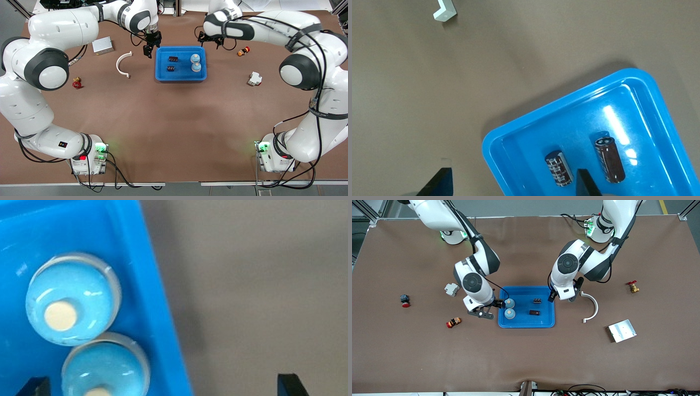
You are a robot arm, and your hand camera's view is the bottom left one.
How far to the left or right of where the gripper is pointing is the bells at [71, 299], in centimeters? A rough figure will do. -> Something like 6 cm to the left.
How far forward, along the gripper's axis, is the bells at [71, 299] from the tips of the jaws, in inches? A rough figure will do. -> Something like 3 in.
